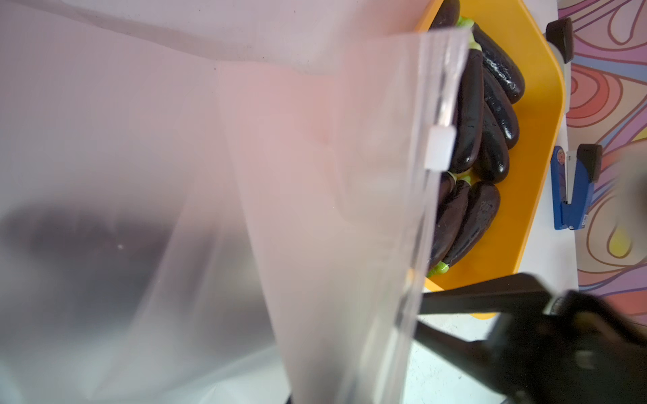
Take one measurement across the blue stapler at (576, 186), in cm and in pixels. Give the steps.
True span ≈ 13.6 cm
Endpoints: (576, 151), (576, 229)
Span in pixels = 229 - 151 = 78 px
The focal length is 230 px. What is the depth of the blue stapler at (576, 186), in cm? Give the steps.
Distance from the camera = focal length × true span / span in pixels = 230 × 13.6 / 78 = 40.1 cm
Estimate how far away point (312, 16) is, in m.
0.239
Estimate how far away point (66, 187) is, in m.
0.160
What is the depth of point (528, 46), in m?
0.306
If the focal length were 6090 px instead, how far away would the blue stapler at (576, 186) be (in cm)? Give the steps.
Distance from the camera = focal length × true span / span in pixels = 6090 × 13.6 / 78 = 1061.8 cm
